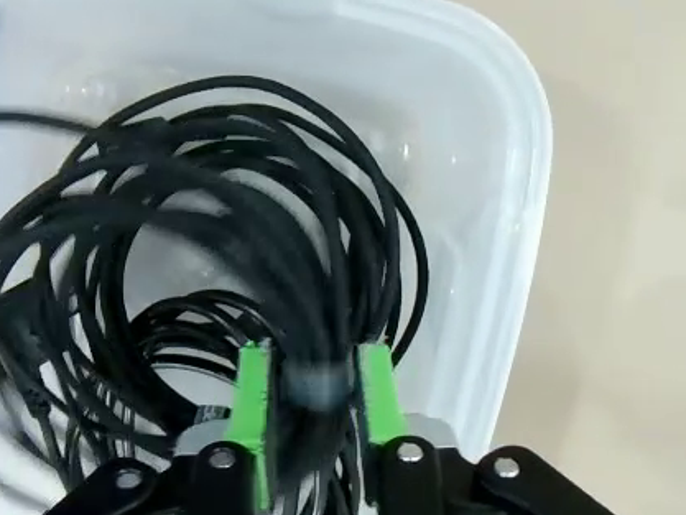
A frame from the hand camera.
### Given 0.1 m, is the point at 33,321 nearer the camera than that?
Nope

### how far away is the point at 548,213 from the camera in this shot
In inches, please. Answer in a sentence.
Seen from the camera, the point at 548,213 lies at a depth of 10.6 in.

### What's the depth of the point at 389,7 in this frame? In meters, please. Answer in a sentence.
Seen from the camera, the point at 389,7 lies at a depth of 0.147 m.

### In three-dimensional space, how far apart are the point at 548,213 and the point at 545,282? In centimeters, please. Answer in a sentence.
The point at 548,213 and the point at 545,282 are 3.3 cm apart.

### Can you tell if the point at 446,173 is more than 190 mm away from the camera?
Yep

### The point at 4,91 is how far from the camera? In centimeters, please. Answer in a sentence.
Along the camera's viewing axis, the point at 4,91 is 21.3 cm out.

